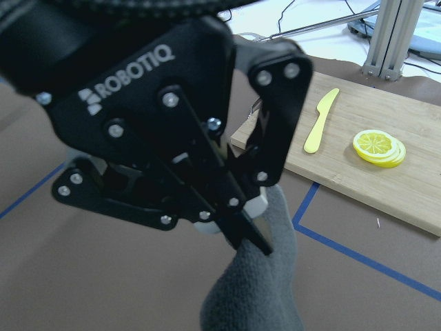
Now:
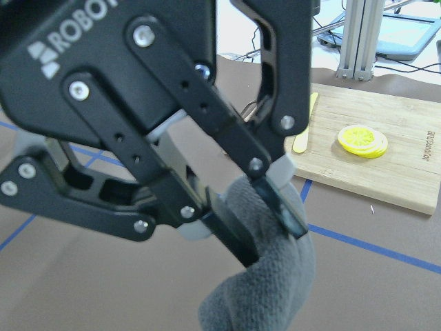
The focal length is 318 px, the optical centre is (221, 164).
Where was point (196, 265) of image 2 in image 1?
[189, 258]
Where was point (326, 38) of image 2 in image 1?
[357, 27]
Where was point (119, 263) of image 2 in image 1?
[114, 247]
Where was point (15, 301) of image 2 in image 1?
[11, 271]
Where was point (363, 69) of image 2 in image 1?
[391, 68]
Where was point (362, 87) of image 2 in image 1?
[388, 88]
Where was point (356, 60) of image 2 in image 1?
[385, 57]
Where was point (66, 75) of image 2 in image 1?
moved
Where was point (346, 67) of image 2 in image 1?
[373, 63]
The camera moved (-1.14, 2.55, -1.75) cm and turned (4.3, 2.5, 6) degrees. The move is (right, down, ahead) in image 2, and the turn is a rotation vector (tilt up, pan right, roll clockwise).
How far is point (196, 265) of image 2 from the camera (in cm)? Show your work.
In image 1: (189, 258)
Lens distortion: small
Corrected for the turn = (189, 258) rotated by (-4.3, -2.5, -6) degrees = (186, 289)
Shift in y = 289 - 265 = 24 px
Pixels from centre = 289 - 164 = 125 px
Depth = (focal length * move down - pixels from centre * move ahead) / shift = (318 * 2.55 - 125 * (-1.75)) / 24 = (810.9 - (-218.75)) / 24 = 1029.65 / 24 = 42.9 cm
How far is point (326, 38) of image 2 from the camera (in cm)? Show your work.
In image 1: (357, 27)
Lens distortion: small
Corrected for the turn = (357, 27) rotated by (-4.3, -2.5, -6) degrees = (324, 44)
Shift in y = 44 - 38 = 6 px, too small to triangulate
Depth ≈ 96.1 cm
